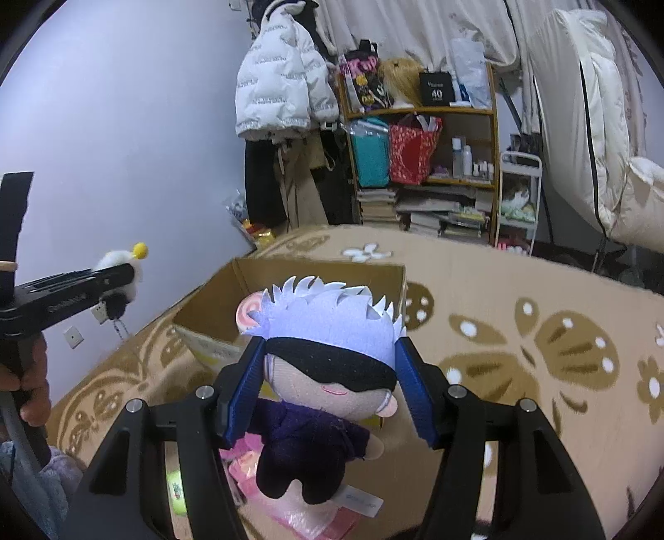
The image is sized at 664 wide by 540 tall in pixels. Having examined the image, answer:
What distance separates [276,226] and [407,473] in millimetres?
1226

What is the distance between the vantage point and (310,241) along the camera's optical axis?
65.4cm

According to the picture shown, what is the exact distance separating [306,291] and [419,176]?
1.035 metres

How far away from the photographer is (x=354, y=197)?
126.0 centimetres

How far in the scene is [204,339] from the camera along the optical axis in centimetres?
22.4

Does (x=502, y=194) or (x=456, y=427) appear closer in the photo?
(x=456, y=427)

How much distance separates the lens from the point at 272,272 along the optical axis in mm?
345

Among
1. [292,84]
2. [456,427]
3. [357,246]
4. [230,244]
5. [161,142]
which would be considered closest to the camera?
[456,427]

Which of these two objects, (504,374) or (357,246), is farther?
(357,246)

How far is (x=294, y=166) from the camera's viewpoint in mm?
1148

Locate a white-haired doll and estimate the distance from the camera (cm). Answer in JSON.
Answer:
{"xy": [328, 370], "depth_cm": 10.1}

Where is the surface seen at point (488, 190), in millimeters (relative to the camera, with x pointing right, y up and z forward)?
(700, 378, 938)

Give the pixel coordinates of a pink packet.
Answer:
(291, 505)

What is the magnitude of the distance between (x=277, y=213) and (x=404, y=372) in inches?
48.28

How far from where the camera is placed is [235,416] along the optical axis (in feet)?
0.222

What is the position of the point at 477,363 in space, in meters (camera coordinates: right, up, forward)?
(0.181, -0.109, 0.267)

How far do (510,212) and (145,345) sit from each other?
4.188 ft

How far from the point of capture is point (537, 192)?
801 millimetres

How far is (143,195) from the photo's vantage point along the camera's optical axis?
34.80 inches
